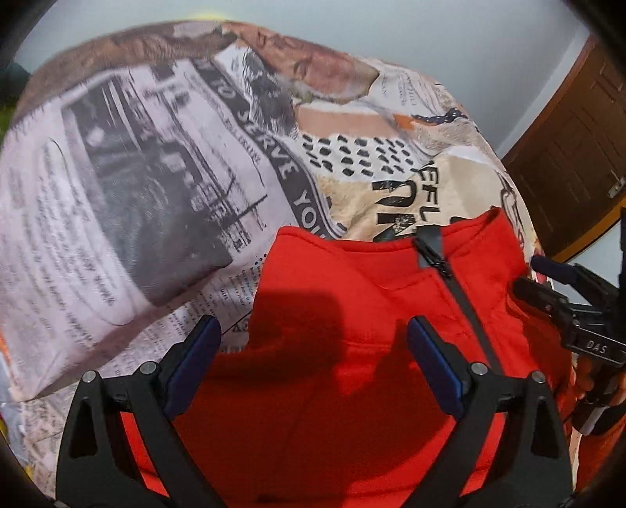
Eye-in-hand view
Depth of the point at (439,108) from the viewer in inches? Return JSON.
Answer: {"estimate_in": 10.2}
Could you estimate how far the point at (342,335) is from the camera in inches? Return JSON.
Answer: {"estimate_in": 4.4}
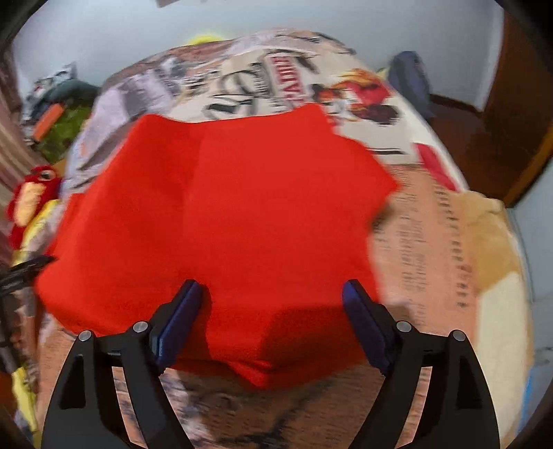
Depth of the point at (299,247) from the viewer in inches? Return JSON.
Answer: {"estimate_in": 5.1}
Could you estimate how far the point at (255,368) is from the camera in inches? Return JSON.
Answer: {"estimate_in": 3.9}
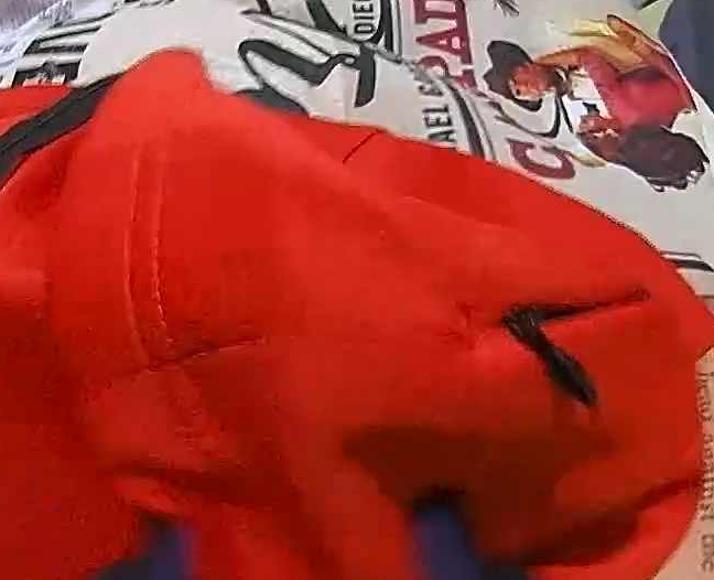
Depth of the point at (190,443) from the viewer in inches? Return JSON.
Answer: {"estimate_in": 4.0}
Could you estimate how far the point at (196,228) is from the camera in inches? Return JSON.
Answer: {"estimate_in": 4.2}
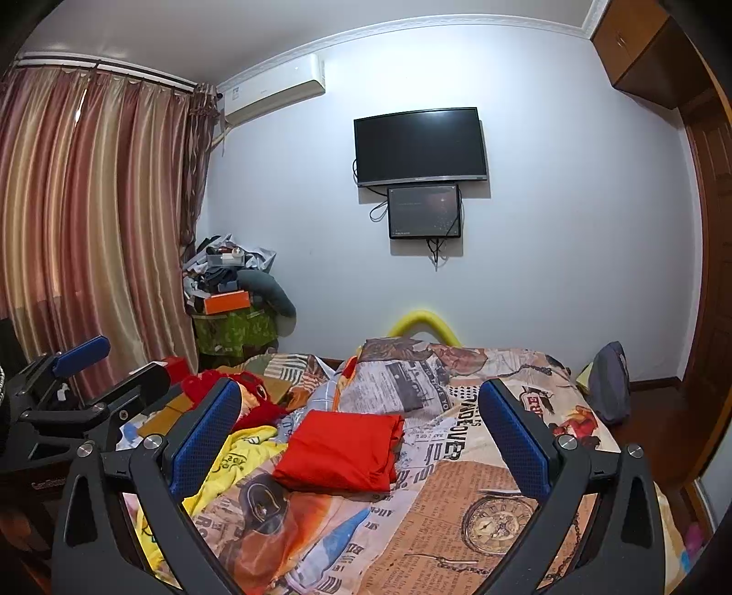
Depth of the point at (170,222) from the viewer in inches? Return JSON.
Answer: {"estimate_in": 61.9}
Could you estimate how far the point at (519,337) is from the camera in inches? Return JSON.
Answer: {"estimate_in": 56.2}
